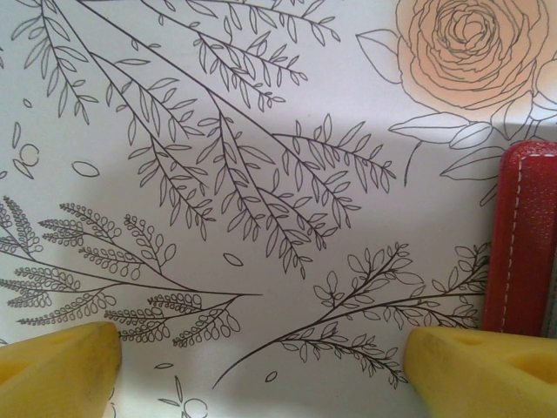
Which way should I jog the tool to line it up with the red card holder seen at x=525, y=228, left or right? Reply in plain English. Easy: right.
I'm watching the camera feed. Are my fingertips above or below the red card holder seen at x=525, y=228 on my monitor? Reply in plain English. In the camera image, the fingertips are below the red card holder seen at x=525, y=228.
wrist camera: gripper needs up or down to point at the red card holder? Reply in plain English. Head up to aim at the red card holder.
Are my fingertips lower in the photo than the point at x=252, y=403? No.
